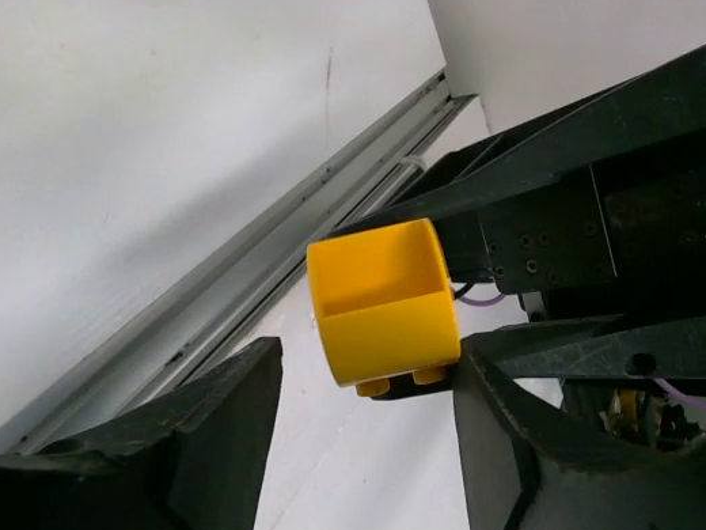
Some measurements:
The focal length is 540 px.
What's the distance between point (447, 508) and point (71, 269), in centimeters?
54.0
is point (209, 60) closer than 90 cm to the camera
Yes
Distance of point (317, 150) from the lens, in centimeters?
50.1
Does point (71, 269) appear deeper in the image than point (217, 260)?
No
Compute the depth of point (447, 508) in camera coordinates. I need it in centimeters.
66.2
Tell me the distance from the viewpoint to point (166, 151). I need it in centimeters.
38.1
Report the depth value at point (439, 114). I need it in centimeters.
70.4
